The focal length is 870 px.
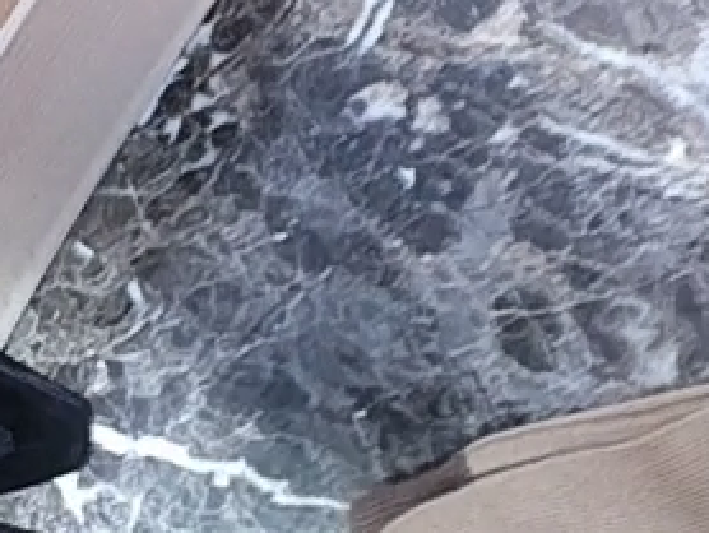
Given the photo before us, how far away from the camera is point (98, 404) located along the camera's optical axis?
0.228m

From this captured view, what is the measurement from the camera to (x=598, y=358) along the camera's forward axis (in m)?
0.175

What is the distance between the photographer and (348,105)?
21.9 centimetres

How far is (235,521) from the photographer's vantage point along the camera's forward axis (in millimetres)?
200

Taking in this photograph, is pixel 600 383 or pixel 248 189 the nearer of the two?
pixel 600 383

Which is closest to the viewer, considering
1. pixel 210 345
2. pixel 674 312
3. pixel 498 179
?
pixel 674 312

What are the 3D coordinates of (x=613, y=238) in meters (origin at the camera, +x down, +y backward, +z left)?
(-0.007, -0.181, -0.055)

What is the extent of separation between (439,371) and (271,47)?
104mm

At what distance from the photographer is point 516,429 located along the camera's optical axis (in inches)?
6.92

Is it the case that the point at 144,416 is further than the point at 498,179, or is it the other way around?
the point at 144,416

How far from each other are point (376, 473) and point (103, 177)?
12.4 cm

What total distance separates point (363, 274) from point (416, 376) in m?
0.028

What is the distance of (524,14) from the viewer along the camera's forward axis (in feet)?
0.672

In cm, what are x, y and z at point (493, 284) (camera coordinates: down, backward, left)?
(0.4, -18.9, -3.0)

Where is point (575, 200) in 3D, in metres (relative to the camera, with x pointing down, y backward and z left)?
(-0.015, -0.187, -0.048)

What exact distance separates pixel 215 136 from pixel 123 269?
4.4 cm

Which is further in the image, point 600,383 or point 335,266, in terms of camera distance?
point 335,266

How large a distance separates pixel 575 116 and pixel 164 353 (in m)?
0.118

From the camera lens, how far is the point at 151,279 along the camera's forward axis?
0.758 feet

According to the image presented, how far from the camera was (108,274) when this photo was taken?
0.239 meters

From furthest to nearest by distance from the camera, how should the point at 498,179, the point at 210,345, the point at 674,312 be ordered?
1. the point at 210,345
2. the point at 498,179
3. the point at 674,312

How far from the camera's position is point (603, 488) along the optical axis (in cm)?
16.3

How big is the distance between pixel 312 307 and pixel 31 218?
9.0 centimetres
